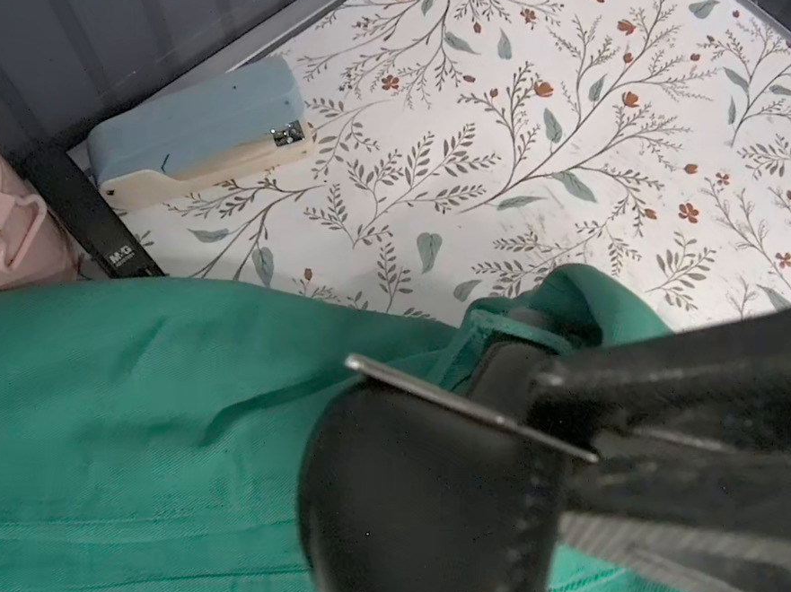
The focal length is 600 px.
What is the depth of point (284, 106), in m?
0.408
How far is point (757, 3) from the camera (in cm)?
61.9
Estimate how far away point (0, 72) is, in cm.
38.4
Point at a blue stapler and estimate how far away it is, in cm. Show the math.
Location: (215, 131)
Edges: (93, 171), (302, 102)
Span in pixels = sqrt((302 - 93)^2 + (171 - 102)^2) = 220 px
Real span ≈ 14.3 cm
Distance from the camera = focal length * real span / span in pixels = 600 * 14.3 / 220 = 39.0 cm
